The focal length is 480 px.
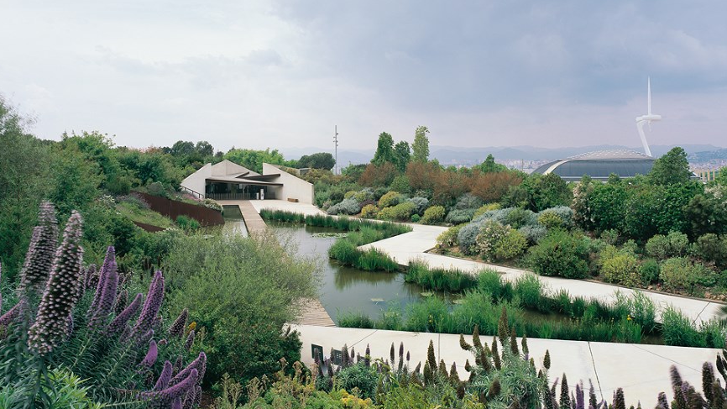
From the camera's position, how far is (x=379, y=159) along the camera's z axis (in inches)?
1778

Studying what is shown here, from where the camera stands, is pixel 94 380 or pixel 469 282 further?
pixel 469 282

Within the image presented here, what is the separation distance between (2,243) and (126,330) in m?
5.33

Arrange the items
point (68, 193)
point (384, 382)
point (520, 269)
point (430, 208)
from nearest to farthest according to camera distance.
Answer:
point (384, 382)
point (68, 193)
point (520, 269)
point (430, 208)

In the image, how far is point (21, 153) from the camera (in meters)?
8.88

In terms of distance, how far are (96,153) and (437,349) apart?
81.4 feet

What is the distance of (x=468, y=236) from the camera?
1534cm

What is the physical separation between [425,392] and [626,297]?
7.14m

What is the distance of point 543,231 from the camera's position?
1398 centimetres

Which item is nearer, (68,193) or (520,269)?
(68,193)

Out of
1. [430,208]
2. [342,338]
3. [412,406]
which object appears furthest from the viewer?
[430,208]

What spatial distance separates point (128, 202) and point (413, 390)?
22.9m

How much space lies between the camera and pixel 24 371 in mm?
2059

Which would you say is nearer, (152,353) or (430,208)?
(152,353)

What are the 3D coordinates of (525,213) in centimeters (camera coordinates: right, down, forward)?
(538, 31, 1595)

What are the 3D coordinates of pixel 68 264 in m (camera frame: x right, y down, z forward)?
(-1.11, 0.23, 1.78)

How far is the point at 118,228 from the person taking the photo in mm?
10305

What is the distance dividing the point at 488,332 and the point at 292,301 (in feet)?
9.81

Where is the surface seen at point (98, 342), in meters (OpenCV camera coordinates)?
(-1.53, 0.80, 2.75)

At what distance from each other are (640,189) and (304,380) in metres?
13.6

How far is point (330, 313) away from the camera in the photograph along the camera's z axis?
9216 mm

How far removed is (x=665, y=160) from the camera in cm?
1859

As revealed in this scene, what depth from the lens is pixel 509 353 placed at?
375 centimetres
